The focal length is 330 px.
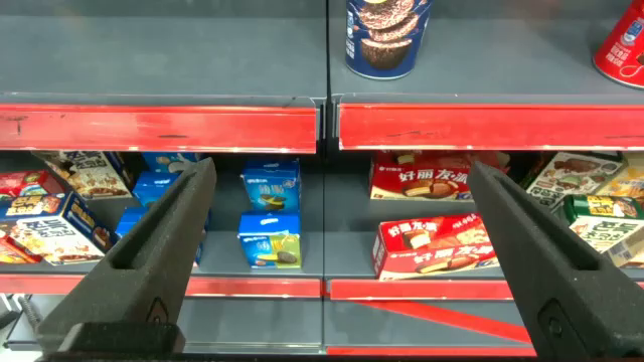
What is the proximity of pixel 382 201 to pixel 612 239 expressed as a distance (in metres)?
0.36

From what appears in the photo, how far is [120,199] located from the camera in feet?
2.10

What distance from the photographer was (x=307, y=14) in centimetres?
36.8

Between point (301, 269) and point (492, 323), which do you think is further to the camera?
point (492, 323)

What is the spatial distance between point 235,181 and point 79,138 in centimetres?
38.7

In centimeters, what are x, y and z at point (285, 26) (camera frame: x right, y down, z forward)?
(-3.9, -16.6, 35.2)

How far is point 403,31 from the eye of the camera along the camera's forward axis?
25.1 centimetres

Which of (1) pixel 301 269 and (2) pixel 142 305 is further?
(1) pixel 301 269

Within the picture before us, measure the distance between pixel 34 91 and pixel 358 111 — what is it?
0.29 metres

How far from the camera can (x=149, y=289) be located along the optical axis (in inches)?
2.91

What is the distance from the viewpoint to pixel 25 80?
296 mm

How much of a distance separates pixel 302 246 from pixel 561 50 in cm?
46.0

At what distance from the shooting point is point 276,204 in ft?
1.95

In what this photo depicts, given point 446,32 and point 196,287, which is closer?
point 446,32

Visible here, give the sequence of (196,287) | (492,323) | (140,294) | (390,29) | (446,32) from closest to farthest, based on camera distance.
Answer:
1. (140,294)
2. (390,29)
3. (446,32)
4. (196,287)
5. (492,323)

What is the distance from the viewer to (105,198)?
642 millimetres

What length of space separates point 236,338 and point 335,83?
64.9 cm

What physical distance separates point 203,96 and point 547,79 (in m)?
0.30

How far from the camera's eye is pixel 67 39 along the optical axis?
337 millimetres

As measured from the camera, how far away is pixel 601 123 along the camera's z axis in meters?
0.27

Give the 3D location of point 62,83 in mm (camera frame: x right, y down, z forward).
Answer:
(-235, -88, 295)

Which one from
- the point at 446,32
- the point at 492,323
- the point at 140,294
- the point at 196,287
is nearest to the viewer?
the point at 140,294

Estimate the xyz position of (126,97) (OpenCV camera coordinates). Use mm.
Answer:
(-173, -74, 288)
